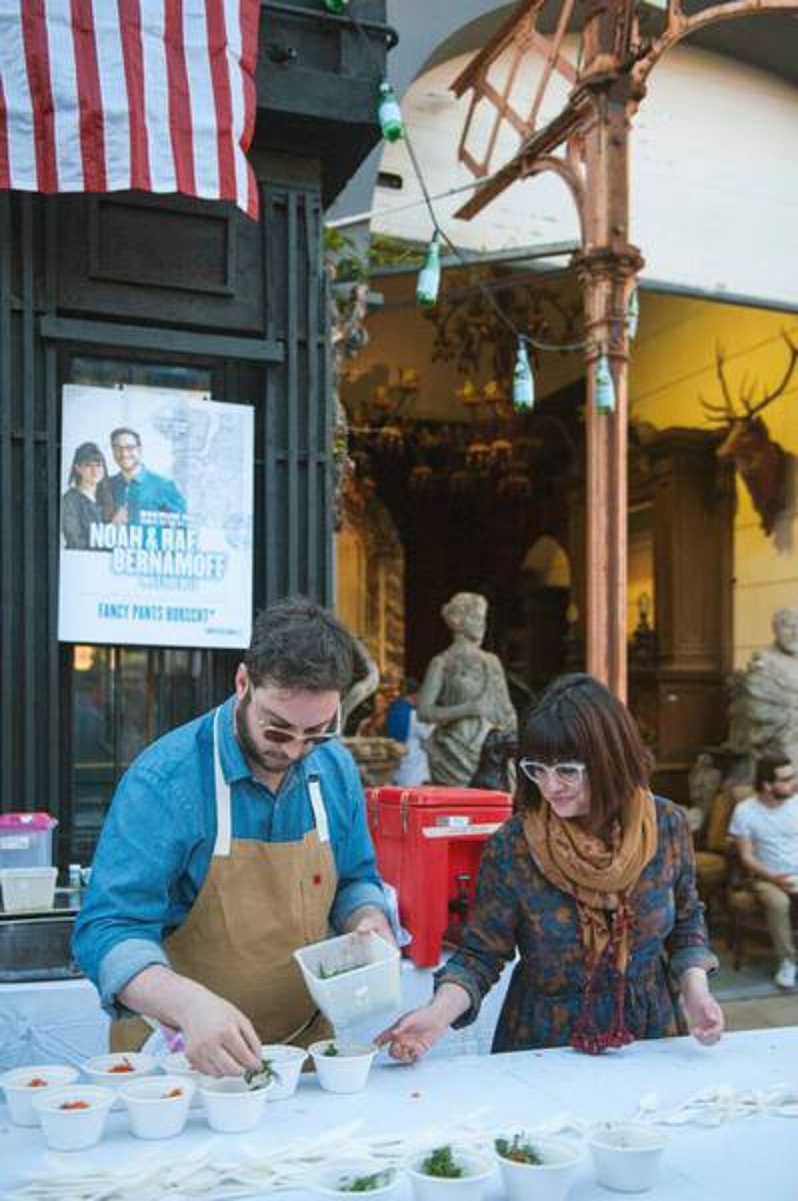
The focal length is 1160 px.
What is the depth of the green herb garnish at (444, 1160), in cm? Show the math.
Endpoints: (420, 1169), (463, 1169)
Actual size ≈ 6.4 cm
Apparent size = 463 − 420 = 43 px
Depth = focal length × actual size / apparent size = 1160 × 6.4 / 43 = 172.7 cm
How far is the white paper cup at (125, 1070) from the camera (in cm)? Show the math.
Endpoints: (88, 1079), (156, 1058)
Actual size ≈ 13.7 cm
Apparent size = √((156 − 88)² + (1079 − 1058)²) = 71 px
Depth = focal length × actual size / apparent size = 1160 × 13.7 / 71 = 223.8 cm
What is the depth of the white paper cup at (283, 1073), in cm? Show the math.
Endpoints: (284, 1044), (284, 1100)
Actual size ≈ 10.6 cm
Apparent size = 1100 − 1044 = 56 px
Depth = focal length × actual size / apparent size = 1160 × 10.6 / 56 = 219.6 cm
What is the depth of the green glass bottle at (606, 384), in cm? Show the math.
Endpoints: (604, 354), (604, 414)
Actual size ≈ 33.8 cm
Apparent size = 414 − 354 = 60 px
Depth = focal length × actual size / apparent size = 1160 × 33.8 / 60 = 653.5 cm
